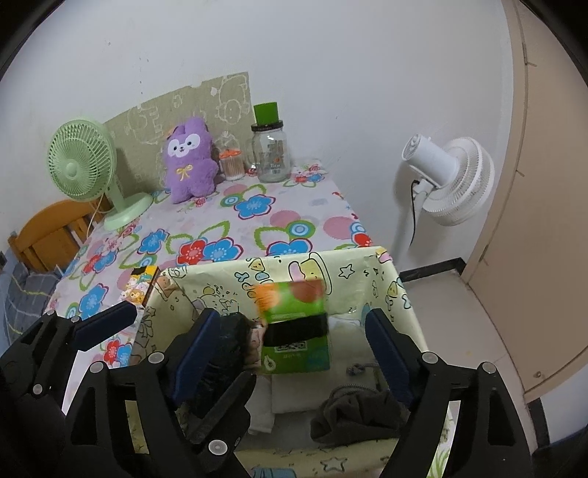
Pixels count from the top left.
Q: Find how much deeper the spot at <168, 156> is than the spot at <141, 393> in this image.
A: 16.5 in
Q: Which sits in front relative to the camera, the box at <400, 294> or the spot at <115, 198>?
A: the box at <400, 294>
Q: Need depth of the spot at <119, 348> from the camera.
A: 8.6 in
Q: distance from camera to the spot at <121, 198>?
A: 19.2 in
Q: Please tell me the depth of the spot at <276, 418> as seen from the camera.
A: 6.0 in
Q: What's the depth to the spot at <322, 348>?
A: 6.1 in
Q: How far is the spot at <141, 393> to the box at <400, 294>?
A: 5.9 in
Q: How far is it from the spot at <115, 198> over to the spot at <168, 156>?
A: 7.9 in
